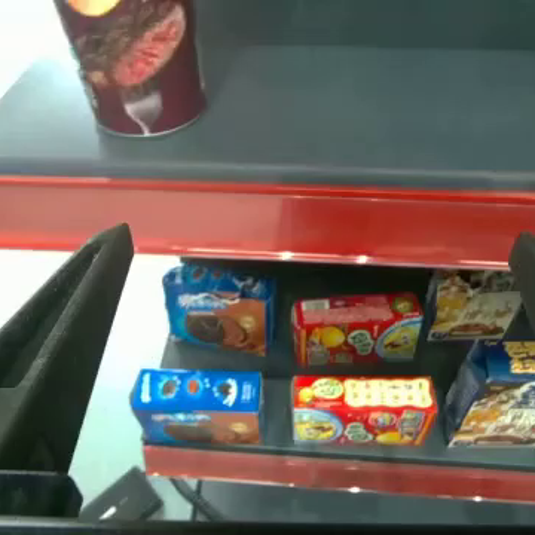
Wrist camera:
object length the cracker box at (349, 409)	146 mm.
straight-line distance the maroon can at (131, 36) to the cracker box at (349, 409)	397 mm.
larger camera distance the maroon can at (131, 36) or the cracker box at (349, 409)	The cracker box.
